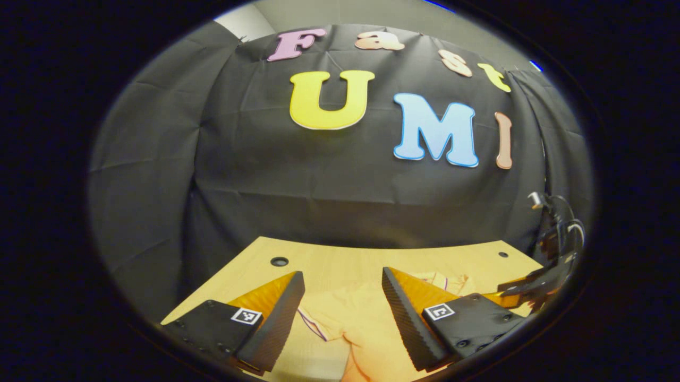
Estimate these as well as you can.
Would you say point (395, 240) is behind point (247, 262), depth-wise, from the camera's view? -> yes
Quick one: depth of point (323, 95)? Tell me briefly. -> About 22.2 inches.
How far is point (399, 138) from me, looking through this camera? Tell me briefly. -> Approximately 23.0 inches.
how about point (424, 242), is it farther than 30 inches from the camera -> no
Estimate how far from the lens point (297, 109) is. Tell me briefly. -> Maybe 22.6 inches.
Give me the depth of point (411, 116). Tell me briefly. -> Around 21.6 inches.
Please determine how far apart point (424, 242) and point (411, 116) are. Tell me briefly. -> Straight line: 22.8 inches.
